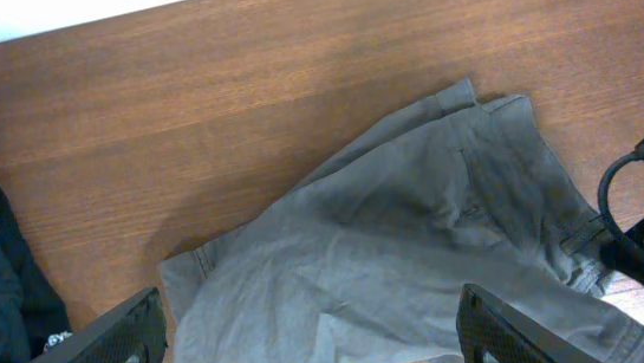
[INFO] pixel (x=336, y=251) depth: 36 centimetres
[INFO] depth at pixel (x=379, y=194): 37 centimetres
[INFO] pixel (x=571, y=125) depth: 40 centimetres
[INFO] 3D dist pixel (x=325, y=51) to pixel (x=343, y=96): 6 centimetres
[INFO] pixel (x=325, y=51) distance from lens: 42 centimetres
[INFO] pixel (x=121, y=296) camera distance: 37 centimetres
